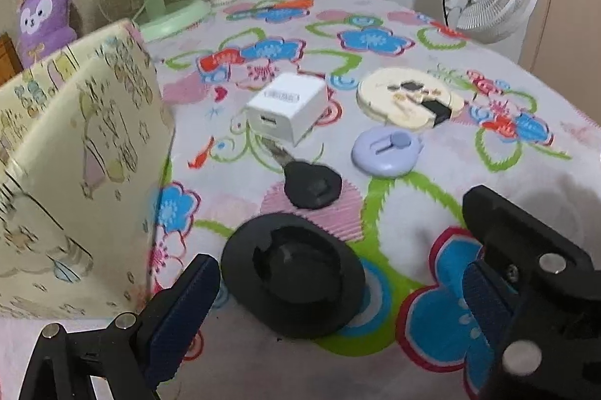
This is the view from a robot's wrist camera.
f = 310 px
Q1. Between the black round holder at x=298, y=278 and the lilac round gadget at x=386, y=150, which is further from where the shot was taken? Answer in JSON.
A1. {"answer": "lilac round gadget"}

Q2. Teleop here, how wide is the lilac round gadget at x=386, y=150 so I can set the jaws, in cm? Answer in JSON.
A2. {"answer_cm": 3.8}

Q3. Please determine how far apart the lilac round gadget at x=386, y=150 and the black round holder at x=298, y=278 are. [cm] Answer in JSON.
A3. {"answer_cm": 9.0}

